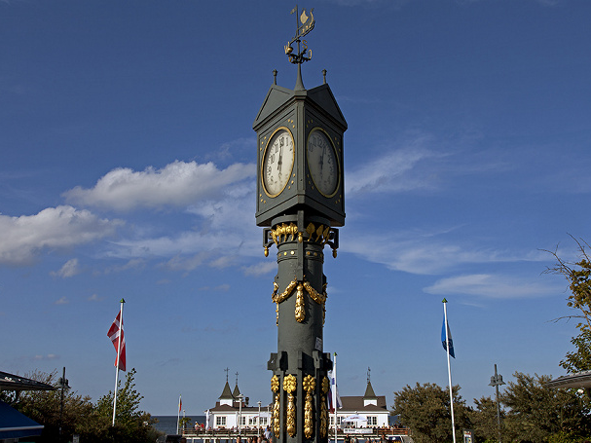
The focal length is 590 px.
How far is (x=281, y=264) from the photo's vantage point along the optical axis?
16.2m

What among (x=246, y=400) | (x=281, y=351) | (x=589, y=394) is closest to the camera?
(x=281, y=351)

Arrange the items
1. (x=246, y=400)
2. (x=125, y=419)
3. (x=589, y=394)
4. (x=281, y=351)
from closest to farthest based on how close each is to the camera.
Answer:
(x=281, y=351)
(x=589, y=394)
(x=125, y=419)
(x=246, y=400)

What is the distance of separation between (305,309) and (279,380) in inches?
74.6

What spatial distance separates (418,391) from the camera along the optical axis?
50.3 metres

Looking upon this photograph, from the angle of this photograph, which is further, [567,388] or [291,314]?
[567,388]

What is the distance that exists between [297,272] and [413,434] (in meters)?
39.3

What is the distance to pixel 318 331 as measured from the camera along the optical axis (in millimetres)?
15536

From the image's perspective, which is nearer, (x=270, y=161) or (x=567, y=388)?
(x=270, y=161)

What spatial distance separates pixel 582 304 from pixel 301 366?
22.3m

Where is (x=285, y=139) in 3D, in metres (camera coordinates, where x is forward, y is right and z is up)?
(17.05, -0.28, 2.36)

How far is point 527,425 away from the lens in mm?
30432

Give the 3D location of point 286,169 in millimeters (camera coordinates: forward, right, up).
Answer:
(16720, -247, 1463)

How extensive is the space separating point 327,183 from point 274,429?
272 inches

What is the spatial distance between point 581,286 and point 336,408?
18636 mm

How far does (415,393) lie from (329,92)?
38490 millimetres

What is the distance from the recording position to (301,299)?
1530 centimetres

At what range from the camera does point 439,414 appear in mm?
47622

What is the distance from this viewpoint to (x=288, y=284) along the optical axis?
1571cm

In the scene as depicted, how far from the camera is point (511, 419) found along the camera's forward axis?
32339 mm

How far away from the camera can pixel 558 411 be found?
30158 mm

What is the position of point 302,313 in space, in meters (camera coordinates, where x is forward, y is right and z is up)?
(15.19, 0.18, -2.35)
